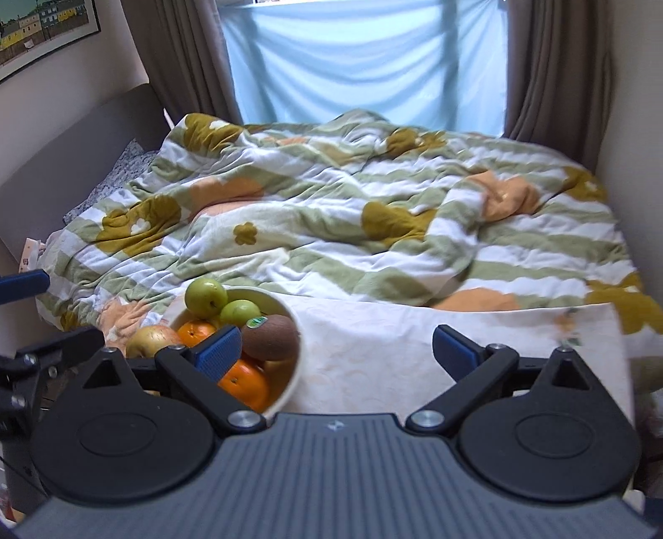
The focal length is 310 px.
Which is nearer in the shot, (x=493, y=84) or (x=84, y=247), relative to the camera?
(x=84, y=247)

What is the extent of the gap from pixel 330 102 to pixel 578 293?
129.4 cm

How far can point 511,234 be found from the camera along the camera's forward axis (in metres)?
0.686

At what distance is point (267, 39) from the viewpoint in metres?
1.138

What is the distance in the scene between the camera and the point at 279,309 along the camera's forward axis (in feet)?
1.207

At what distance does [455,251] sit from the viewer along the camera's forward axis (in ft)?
1.981

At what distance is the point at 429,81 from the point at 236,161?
90.9cm

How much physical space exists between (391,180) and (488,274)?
0.429 metres

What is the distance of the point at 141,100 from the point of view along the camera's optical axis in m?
1.167

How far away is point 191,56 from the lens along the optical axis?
1058 millimetres

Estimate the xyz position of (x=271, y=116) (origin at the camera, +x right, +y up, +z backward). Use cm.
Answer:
(-31.4, 78.3, -145.2)

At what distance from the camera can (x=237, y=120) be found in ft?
4.413

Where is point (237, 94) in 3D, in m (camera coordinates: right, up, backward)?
(-0.487, 0.891, -1.374)

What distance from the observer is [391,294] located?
55.1cm

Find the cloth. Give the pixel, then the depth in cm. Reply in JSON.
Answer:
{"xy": [373, 353], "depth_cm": 34.0}

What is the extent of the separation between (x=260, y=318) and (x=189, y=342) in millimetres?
91

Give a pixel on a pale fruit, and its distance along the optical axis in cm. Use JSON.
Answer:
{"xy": [152, 340], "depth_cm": 27.5}

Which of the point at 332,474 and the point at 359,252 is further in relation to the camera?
the point at 359,252

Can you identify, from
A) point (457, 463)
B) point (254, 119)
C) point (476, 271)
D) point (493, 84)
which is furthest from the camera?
point (254, 119)
